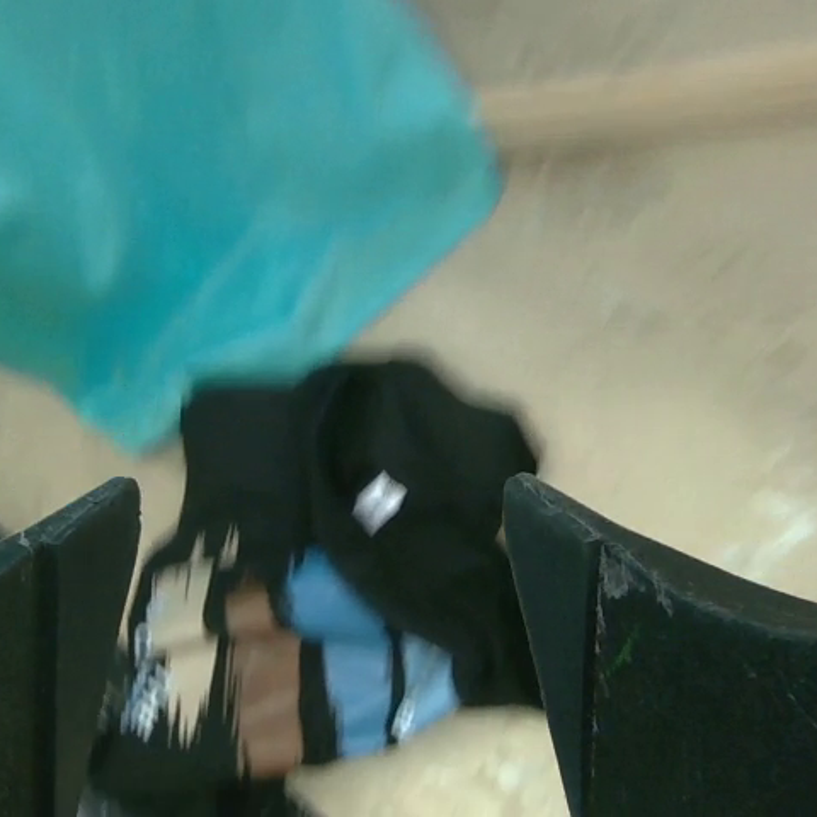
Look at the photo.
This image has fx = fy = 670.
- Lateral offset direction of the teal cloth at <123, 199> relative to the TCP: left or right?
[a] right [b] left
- b
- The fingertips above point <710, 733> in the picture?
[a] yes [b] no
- a
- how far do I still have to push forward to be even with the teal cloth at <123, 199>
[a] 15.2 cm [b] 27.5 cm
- b
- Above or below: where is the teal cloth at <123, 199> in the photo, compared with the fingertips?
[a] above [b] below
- a
